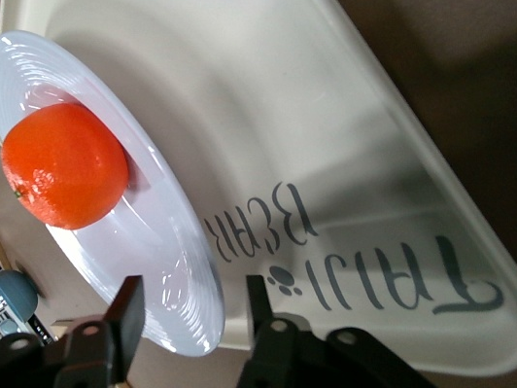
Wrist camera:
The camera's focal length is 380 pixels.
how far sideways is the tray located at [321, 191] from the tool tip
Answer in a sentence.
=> Centering the tool tip on the tray located at [321, 191] calls for a sideways translation of 5.1 cm to the right.
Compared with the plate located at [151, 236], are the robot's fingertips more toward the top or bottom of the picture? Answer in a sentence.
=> The robot's fingertips are closer to the bottom edge than the plate located at [151, 236].
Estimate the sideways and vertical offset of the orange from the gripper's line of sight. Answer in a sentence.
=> The alignment correction needed for the orange in the gripper frame is 7.3 cm to the left and 5.4 cm up.
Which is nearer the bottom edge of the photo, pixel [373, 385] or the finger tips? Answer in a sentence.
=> Pixel [373, 385] is closer to the bottom edge than the finger tips.
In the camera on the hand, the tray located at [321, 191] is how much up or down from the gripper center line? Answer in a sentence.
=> To bring the jaws onto the tray located at [321, 191] vertically in the wrist view, the gripper should travel 4.7 cm up.
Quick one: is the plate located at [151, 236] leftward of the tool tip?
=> Yes
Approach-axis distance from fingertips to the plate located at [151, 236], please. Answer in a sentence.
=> In the pointing direction, the distance still to close between the jaws and the plate located at [151, 236] is 10.5 cm.
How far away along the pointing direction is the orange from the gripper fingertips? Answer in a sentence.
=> Along where the gripper points, the separation between its tips and the orange is 4.5 cm.
